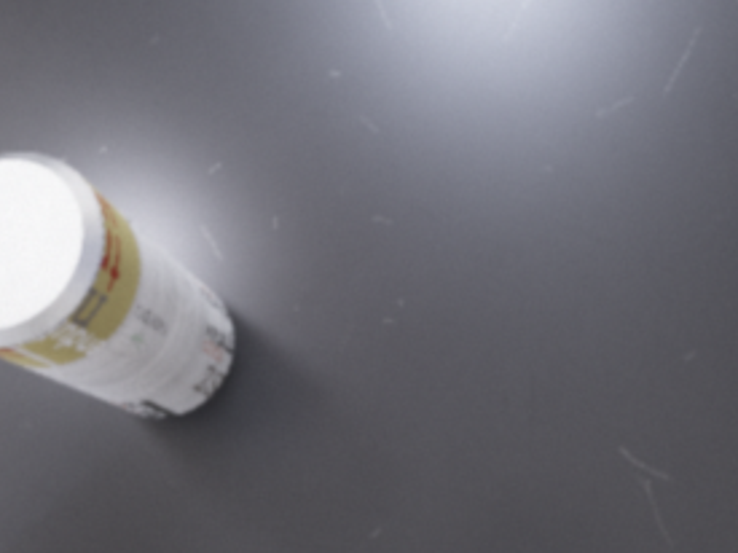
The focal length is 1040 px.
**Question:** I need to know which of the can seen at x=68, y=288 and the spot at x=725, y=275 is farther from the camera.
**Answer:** the spot at x=725, y=275

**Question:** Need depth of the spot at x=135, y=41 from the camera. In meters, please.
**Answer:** 0.430 m

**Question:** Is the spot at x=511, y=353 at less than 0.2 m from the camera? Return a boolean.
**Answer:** false

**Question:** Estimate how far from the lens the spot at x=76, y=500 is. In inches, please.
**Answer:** 15.0 in

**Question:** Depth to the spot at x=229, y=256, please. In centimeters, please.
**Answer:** 39.8 cm

